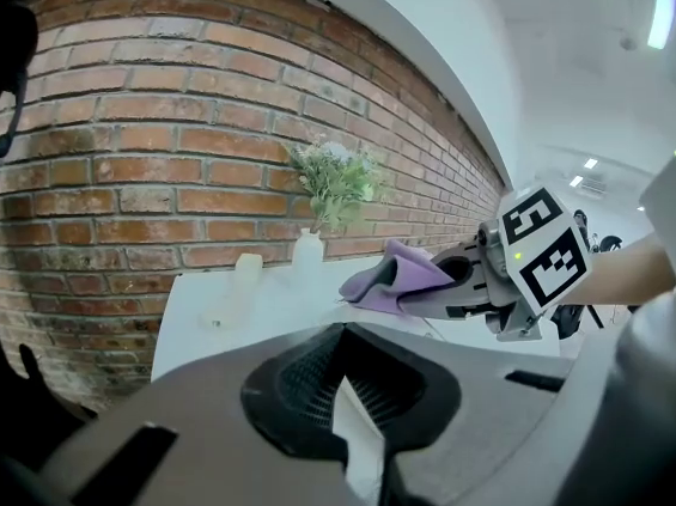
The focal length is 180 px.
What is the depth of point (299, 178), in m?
0.408
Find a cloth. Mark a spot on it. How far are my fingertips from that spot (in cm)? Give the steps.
Where the fingertips would meet: at (352, 319), depth ~ 11.0 cm
Cloth: at (403, 272), depth ~ 17.6 cm
Ahead = object depth - fingertip depth = 17.6 - 11.0 = 6.6 cm
Right of the fingertips ~ 5.6 cm
Down from the fingertips ~ -1.7 cm
Distance = sqrt(ahead**2 + right**2 + down**2) = sqrt(6.6**2 + 5.6**2 + (-1.7)**2) = 8.8 cm
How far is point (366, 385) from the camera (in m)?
0.079
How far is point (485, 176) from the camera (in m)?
1.216
